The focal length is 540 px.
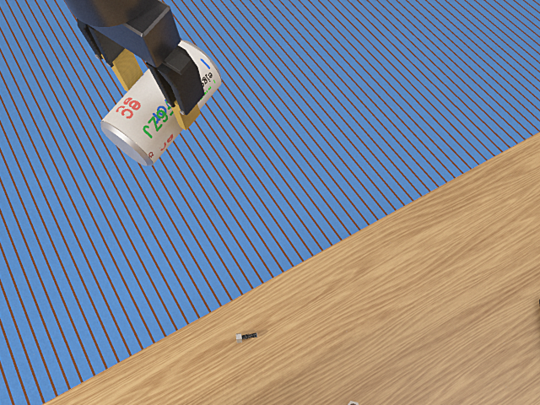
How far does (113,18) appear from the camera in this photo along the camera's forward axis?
0.381 metres

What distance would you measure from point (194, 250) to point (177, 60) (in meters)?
0.979

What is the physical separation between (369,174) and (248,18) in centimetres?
72.5

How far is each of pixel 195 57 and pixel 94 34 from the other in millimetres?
107

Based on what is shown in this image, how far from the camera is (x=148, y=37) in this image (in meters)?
0.394

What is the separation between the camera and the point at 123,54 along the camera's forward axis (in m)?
0.511

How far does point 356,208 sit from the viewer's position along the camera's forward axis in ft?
4.738

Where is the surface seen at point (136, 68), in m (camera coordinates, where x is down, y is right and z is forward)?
(-0.135, -0.135, 0.541)

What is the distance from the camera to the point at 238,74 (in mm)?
1694

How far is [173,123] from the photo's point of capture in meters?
0.533

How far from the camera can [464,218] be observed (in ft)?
2.224

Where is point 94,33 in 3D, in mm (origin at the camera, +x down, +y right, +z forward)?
(-145, -150, 458)

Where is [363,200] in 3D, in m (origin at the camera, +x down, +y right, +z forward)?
(-0.006, 0.251, 1.458)

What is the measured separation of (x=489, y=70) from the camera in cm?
171.7

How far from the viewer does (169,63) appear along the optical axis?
0.430 metres
